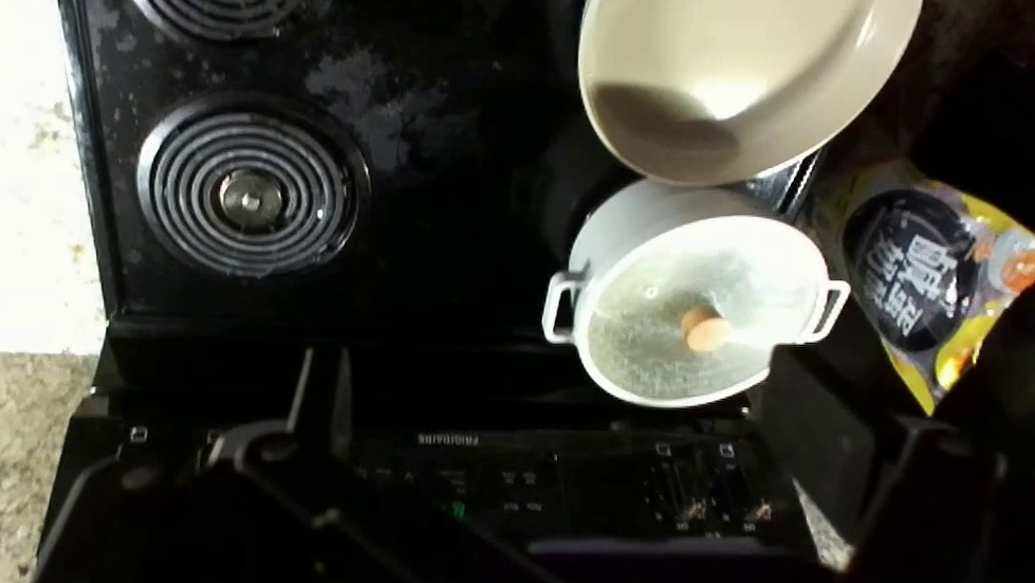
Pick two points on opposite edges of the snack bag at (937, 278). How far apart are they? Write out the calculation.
True size ≈ 20.7 cm
Opposite edges: (841, 194), (993, 327)
Apparent size = √((993 − 841)² + (327 − 194)²) = 202 px
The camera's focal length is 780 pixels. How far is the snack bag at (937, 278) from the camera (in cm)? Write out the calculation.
Depth = focal length × true size / apparent size = 780 × 20.7 / 202 = 79.9 cm
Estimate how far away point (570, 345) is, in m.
0.939
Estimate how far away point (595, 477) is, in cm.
81.0
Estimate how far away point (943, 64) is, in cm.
82.0
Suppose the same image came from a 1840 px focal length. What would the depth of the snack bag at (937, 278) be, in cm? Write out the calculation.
Depth = focal length × true size / apparent size = 1840 × 20.7 / 202 = 188.6 cm
